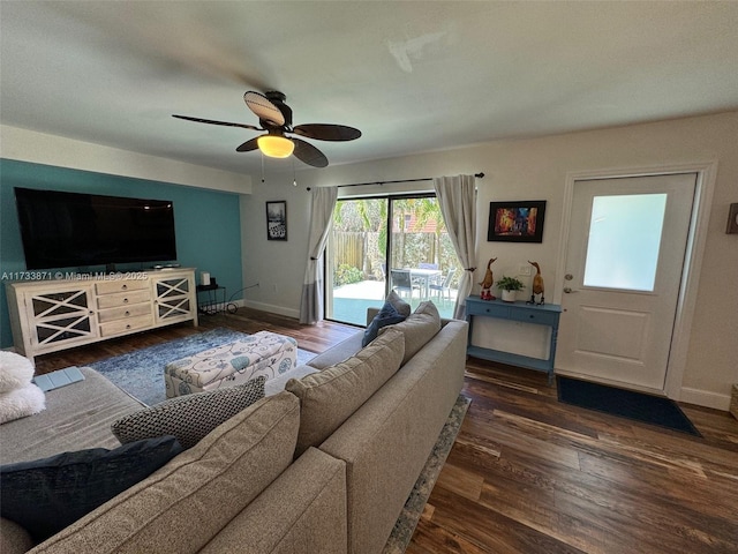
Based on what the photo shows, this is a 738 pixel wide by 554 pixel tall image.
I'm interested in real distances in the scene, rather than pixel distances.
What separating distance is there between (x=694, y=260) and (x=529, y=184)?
4.64 ft

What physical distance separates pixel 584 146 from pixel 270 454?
3374 millimetres

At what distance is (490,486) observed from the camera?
163 cm

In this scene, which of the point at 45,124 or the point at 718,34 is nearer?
the point at 718,34

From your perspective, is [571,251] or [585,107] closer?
[585,107]

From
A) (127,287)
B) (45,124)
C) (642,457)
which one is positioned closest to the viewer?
(642,457)

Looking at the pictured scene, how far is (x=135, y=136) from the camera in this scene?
3.01m

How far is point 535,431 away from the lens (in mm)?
2088

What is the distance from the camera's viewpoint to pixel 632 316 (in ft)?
8.82

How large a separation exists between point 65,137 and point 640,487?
5.59m

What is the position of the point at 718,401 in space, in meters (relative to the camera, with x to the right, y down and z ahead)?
(2.85, 1.01, 2.39)

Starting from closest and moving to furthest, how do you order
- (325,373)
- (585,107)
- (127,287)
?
(325,373), (585,107), (127,287)

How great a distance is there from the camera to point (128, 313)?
3.55 m

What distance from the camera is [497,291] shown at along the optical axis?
3.20m

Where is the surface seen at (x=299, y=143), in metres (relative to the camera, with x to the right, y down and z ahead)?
(-0.54, -1.02, 2.25)

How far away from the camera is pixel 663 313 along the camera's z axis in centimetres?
258

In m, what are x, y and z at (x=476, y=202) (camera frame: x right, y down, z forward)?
(1.18, -0.82, 3.22)

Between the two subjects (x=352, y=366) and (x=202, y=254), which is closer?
(x=352, y=366)

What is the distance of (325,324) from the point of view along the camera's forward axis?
173 inches

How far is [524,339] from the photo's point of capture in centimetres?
311

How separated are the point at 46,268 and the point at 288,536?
4.17m

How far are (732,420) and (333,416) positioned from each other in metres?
3.20

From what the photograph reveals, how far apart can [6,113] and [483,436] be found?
4.60 meters
